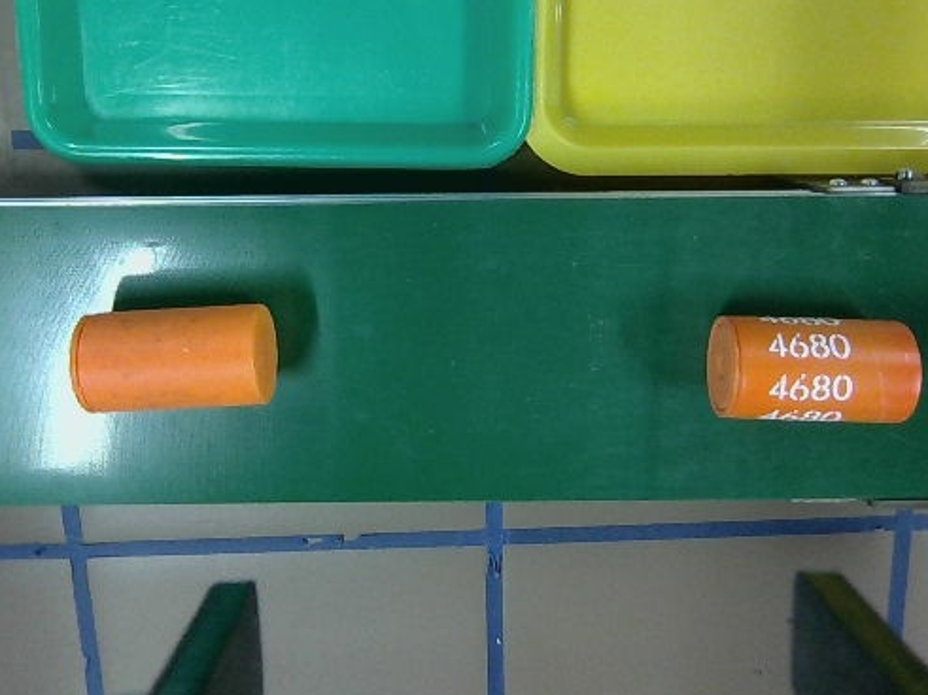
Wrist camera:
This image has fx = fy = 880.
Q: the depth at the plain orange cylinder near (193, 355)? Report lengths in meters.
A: 0.387 m.
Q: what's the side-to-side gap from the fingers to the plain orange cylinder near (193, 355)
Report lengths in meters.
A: Left: 0.128 m.
